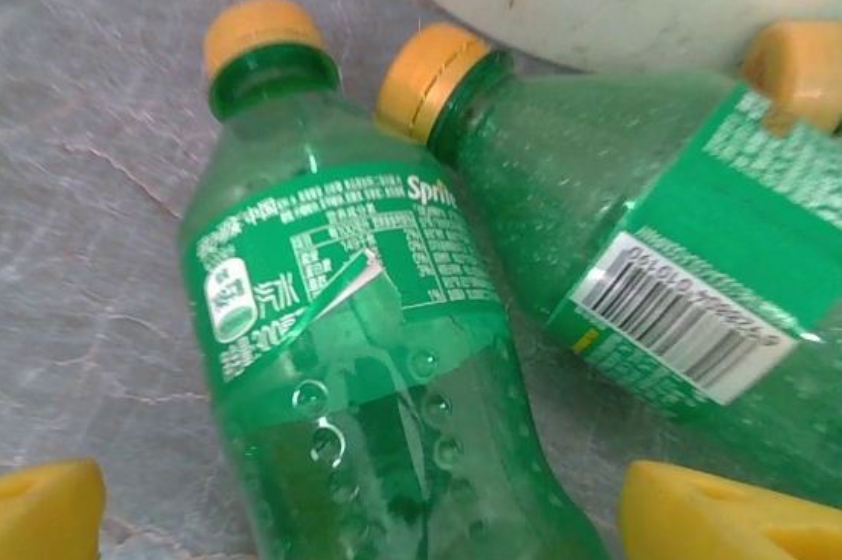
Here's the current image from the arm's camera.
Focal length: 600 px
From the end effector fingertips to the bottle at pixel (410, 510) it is 10 millimeters.
